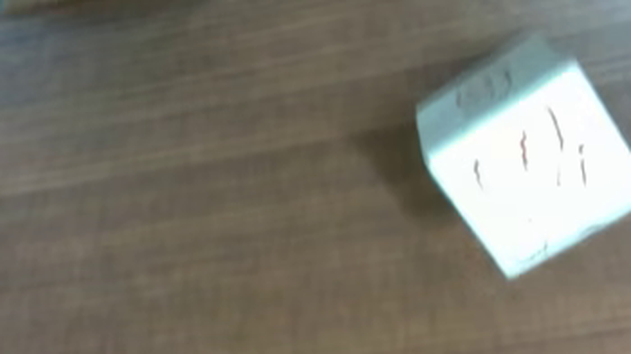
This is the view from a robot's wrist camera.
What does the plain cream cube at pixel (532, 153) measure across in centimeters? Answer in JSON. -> {"answer_cm": 3.1}
